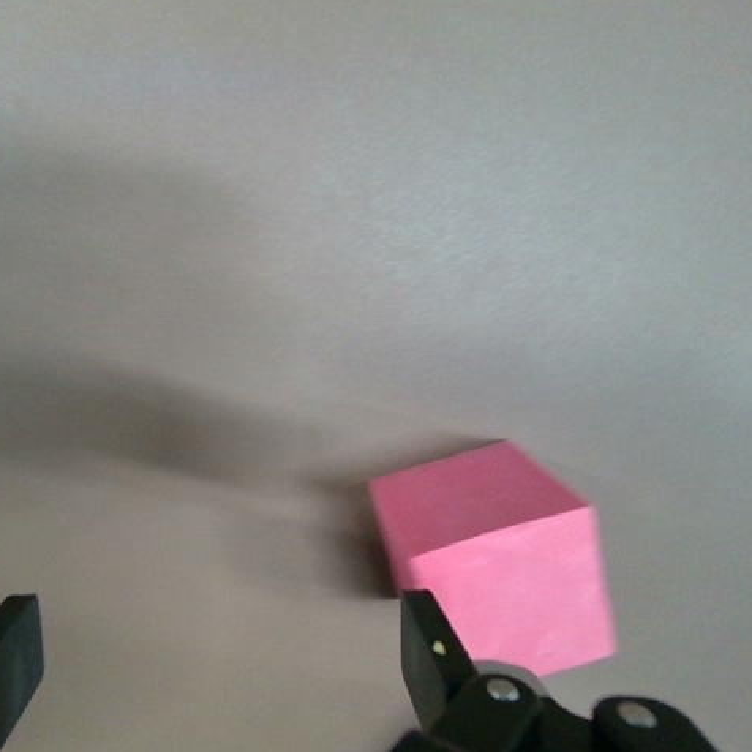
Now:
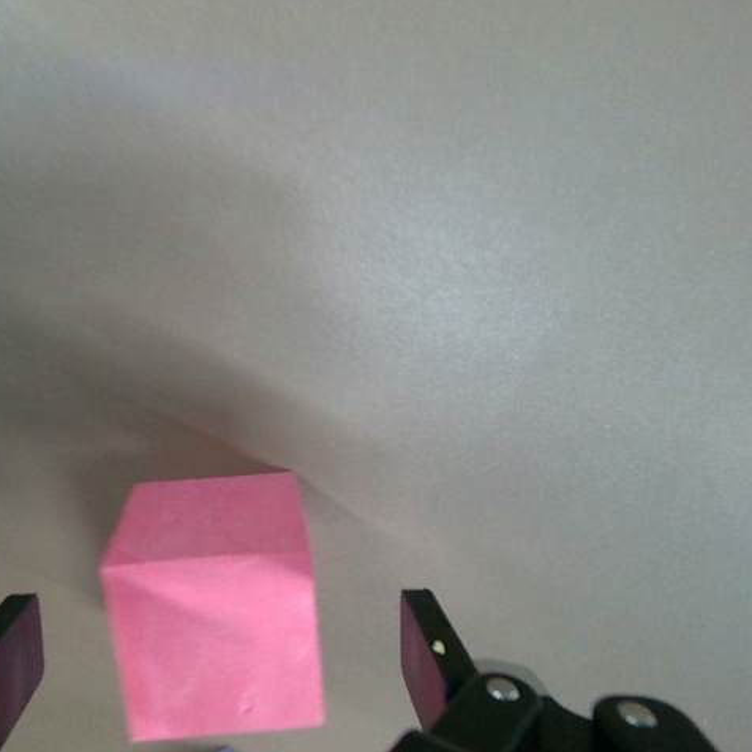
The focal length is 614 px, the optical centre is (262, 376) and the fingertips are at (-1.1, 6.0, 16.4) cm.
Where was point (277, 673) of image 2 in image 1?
[569, 618]
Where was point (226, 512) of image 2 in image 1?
[480, 488]
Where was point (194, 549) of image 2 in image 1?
[481, 525]
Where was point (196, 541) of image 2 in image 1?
[475, 518]
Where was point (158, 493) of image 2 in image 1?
[397, 485]
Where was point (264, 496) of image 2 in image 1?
[502, 467]
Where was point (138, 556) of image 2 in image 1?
[434, 542]
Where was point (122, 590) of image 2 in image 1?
[430, 573]
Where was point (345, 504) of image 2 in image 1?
[563, 461]
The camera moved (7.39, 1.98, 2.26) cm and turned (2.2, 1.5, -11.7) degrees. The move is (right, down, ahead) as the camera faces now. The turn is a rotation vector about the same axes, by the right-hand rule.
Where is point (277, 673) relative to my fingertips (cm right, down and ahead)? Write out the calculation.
Match in image 1: (569, 618)
Lens distortion: small
Without the rotation = (569, 618) rotated by (-2.2, -1.5, 11.7) degrees = (497, 699)
Shift in x = 497 - 277 = 220 px
Pixels from centre = 497 - 262 = 235 px
Depth = (focal length * move right - pixels from centre * move ahead) / shift = (614 * 7.39 - 235 * 2.26) / 220 = (4537.46 - 531.1) / 220 = 4006.36 / 220 = 18.2 cm
Right of the camera = (x - centre x) * depth / focal length = (277 - 262) * 18.2 / 614 = 0.4 cm
Down from the camera = (y - centre y) * depth / focal length = (673 - 376) * 18.2 / 614 = 8.8 cm
Offset = (right, down, depth) - fingertips = (0.4, 8.8, 18.2) - (-1.1, 6.0, 16.4) = (1.5, 2.8, 1.8) cm
Between the fingers? no
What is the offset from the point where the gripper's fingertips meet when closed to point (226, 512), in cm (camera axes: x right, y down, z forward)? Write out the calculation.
Match in image 1: (480, 488)
Lens distortion: small
Without the rotation = (480, 488) rotated by (-2.2, -1.5, 11.7) degrees = (435, 552)
Shift in x = 435 - 226 = 209 px
Pixels from centre = 435 - 262 = 173 px
Depth = (focal length * move right - pixels from centre * move ahead) / shift = (614 * 7.39 - 173 * 2.26) / 209 = (4537.46 - 390.98) / 209 = 4146.48 / 209 = 19.8 cm
Right of the camera = (x - centre x) * depth / focal length = (226 - 262) * 19.8 / 614 = -1.2 cm
Down from the camera = (y - centre y) * depth / focal length = (512 - 376) * 19.8 / 614 = 4.4 cm
Offset = (right, down, depth) - fingertips = (-1.2, 4.4, 19.8) - (-1.1, 6.0, 16.4) = (-0.1, -1.6, 3.4) cm
Between the fingers? no
